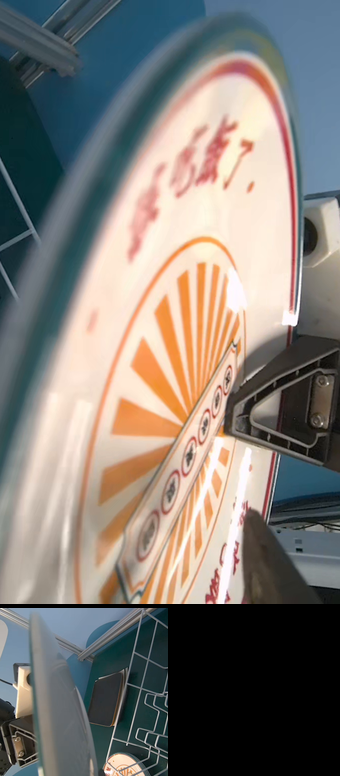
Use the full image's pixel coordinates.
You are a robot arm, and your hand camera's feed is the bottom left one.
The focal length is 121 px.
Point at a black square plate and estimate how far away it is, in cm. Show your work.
Location: (107, 702)
Opposite edges: (99, 724), (110, 674)
Size in pixels = sqrt((110 - 99)^2 + (724 - 674)^2) = 51 px
Physical size: about 20.9 cm
Depth = focal length * physical size / size in pixels = 121 * 20.9 / 51 = 49.6 cm
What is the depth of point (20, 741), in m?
0.185
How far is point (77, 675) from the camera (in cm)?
84.7
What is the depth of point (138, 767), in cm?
33.5
